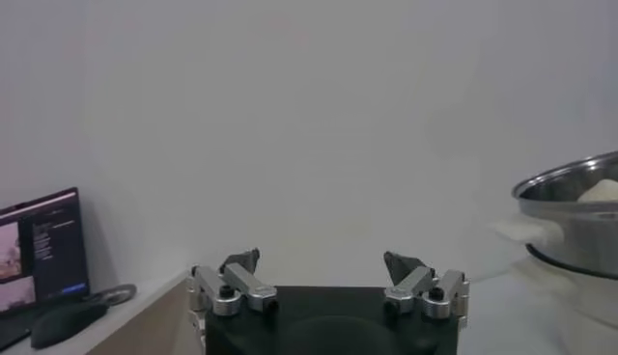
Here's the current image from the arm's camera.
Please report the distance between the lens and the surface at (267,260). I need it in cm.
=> 71.4 cm
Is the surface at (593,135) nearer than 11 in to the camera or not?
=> no
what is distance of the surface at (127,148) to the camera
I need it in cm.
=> 73.1 cm
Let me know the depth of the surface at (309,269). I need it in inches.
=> 27.8 in
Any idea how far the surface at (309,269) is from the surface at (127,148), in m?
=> 0.502 m
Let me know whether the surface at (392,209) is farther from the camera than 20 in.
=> yes
